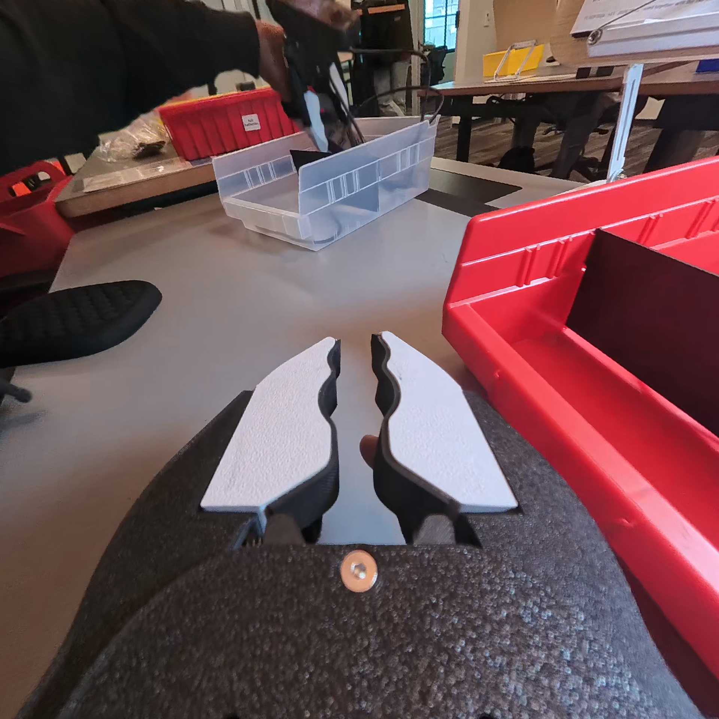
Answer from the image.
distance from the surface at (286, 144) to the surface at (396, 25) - 134.6in
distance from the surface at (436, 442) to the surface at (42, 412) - 13.3in
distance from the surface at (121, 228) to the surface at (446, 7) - 242.8in
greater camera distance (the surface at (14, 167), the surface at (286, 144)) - The surface at (286, 144)
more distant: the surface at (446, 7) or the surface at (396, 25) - The surface at (446, 7)
